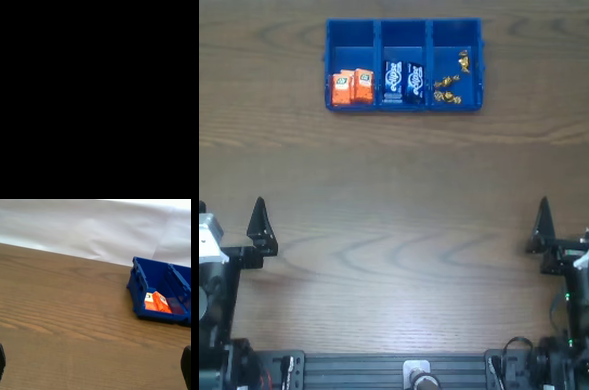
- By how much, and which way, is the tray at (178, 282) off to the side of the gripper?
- Around 18.2 cm to the right.
